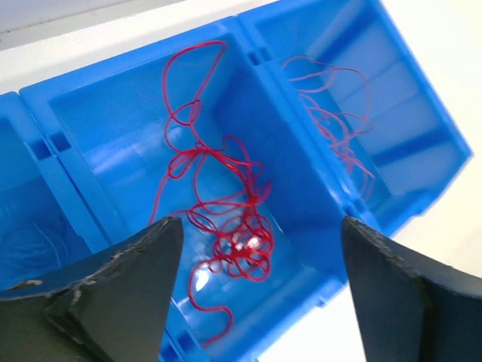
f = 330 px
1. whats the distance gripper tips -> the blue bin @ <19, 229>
The straight-line distance between the gripper tips and the blue bin @ <19, 229> is 22.4 cm.
